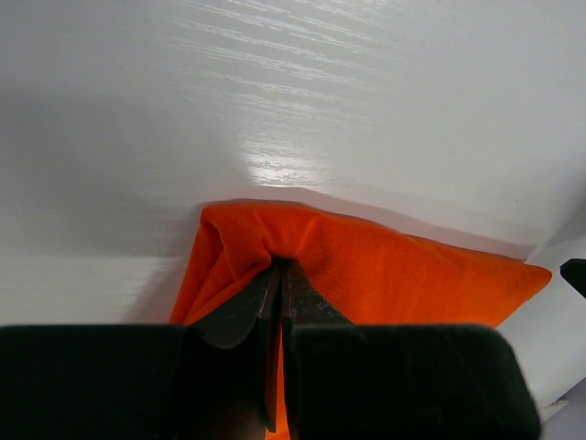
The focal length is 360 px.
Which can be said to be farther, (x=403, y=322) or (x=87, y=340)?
(x=403, y=322)

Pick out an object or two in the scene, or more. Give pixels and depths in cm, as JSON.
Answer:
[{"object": "orange cloth", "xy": [385, 266], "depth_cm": 16.2}]

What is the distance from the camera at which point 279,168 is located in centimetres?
12.7

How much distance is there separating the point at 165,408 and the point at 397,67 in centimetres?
12.1

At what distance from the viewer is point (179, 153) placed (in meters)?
0.11

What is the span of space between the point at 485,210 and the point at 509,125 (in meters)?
0.05

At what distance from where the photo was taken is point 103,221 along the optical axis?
0.12m

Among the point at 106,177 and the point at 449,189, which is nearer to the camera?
the point at 106,177

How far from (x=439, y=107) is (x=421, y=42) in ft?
0.09

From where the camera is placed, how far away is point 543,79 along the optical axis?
14.6 centimetres

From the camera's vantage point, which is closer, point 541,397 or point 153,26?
point 153,26

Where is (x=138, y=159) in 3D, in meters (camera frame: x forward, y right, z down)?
(0.107, -0.047, -0.020)

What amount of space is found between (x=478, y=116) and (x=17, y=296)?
0.607 feet

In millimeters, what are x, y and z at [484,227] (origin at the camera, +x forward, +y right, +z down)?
(201, 107, 1)

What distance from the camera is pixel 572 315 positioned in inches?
14.52

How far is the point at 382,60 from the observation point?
0.380 ft

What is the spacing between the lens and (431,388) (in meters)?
0.03

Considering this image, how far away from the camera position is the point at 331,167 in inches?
5.31
